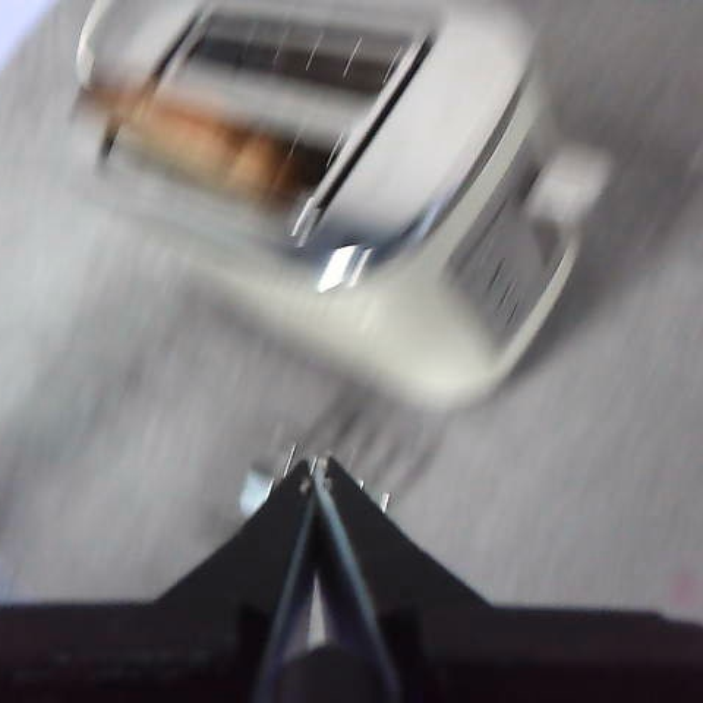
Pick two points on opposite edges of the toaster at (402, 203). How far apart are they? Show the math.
Actual size ≈ 22.3 cm
Edge pixels: (118, 198), (589, 207)
Size in pixels = √((589 - 118)² + (207 - 198)²) = 471 px
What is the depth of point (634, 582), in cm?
32.9
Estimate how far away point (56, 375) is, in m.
0.575
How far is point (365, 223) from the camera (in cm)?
26.0
